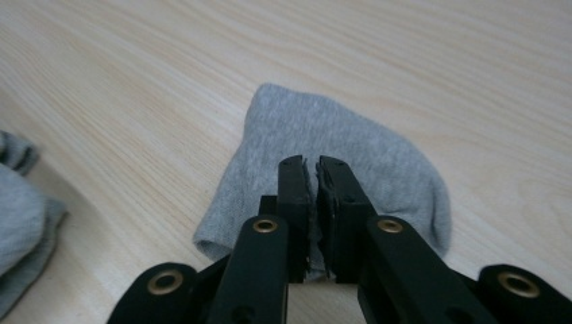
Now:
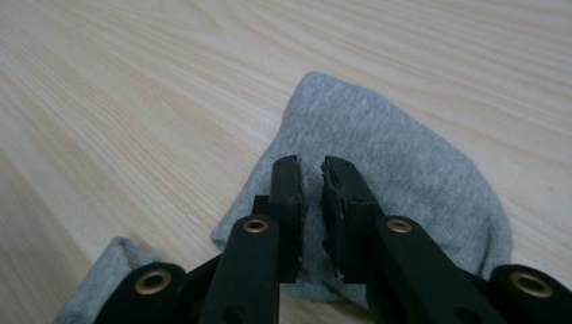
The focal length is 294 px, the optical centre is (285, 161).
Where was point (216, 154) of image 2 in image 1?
[106, 85]
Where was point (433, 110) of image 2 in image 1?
[278, 60]
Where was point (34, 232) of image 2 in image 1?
out of view
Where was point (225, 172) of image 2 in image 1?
[110, 97]
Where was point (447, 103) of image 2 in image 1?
[290, 56]
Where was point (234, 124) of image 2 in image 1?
[125, 65]
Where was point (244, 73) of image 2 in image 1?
[142, 29]
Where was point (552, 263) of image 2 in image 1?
hidden
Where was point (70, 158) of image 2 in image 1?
out of view
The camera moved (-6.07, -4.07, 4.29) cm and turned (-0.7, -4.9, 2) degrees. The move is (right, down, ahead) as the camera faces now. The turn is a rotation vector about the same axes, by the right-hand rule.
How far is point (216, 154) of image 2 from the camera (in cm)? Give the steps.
In image 1: (106, 85)
Lens distortion: small
With the camera's turn undone = (106, 85) rotated by (0.7, 4.9, -2) degrees = (136, 90)
Disparity in x = 136 - 216 = -80 px
Pixels from centre = 136 - 285 = -149 px
Depth = (focal length * move right - pixels from centre * move ahead) / disparity = (294 * (-6.07) - (-149) * 4.29) / (-80) = (-1784.58 - (-639.21)) / (-80) = -1145.37 / (-80) = 14.3 cm
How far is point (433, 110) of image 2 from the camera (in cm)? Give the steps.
In image 1: (278, 60)
Lens distortion: small
With the camera's turn undone = (278, 60) rotated by (0.7, 4.9, -2) degrees = (300, 56)
Disparity in x = 300 - 433 = -133 px
Pixels from centre = 300 - 285 = 15 px
Depth = (focal length * move right - pixels from centre * move ahead) / disparity = (294 * (-6.07) - 15 * 4.29) / (-133) = (-1784.58 - 64.35) / (-133) = -1848.93 / (-133) = 13.9 cm
